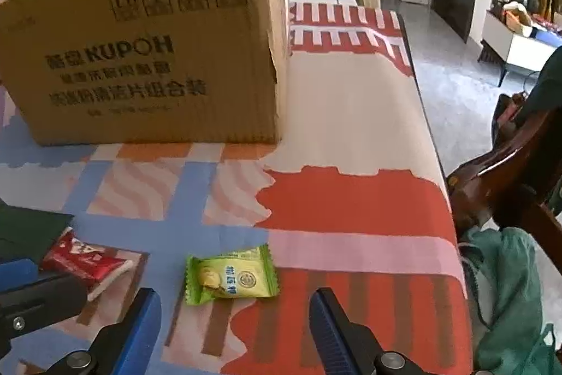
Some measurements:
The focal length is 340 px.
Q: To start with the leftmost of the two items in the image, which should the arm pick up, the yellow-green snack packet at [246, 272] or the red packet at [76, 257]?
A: the red packet
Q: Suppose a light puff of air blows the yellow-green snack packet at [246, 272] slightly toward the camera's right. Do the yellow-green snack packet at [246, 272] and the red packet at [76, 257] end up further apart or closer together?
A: further apart
